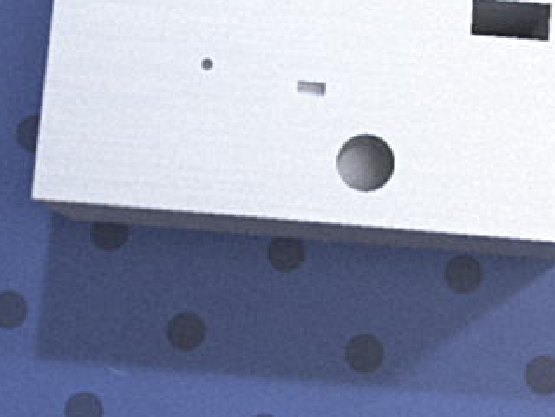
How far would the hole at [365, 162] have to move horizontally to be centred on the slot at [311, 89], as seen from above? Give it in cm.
3.0

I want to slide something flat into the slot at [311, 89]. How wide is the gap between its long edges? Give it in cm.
0.5

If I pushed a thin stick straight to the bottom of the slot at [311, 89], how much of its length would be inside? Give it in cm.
0.5

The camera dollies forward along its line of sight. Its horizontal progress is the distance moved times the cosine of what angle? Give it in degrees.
84

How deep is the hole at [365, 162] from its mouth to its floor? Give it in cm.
2.9

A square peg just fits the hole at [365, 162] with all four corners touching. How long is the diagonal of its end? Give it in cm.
1.9

